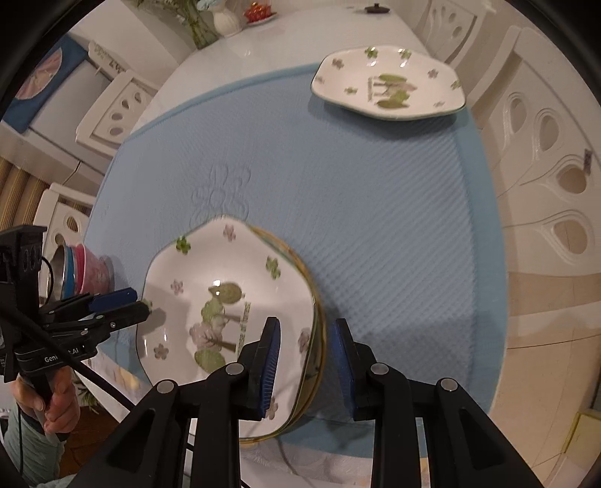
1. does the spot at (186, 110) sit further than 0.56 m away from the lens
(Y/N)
N
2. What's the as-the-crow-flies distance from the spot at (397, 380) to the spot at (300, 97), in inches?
Best guess: 13.0 in.
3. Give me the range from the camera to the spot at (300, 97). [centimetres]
About 25.8 cm.
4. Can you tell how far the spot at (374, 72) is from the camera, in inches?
Close to 8.9 in.
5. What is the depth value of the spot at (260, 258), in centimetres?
Roughly 15.2 cm.
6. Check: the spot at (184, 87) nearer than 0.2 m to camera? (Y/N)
N
